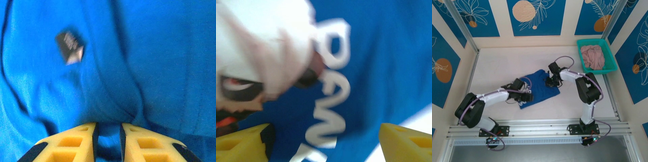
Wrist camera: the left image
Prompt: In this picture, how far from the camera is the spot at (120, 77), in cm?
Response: I'd say 9.4 cm.

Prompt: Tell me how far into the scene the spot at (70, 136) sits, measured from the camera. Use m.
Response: It's 0.071 m away.

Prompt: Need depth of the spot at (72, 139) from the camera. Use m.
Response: The spot at (72, 139) sits about 0.072 m away.

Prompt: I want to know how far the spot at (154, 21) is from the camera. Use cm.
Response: Around 7.9 cm.

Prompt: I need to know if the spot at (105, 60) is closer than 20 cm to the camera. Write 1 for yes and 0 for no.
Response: 1

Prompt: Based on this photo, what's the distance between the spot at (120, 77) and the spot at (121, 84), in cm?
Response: Roughly 0.5 cm in a straight line.

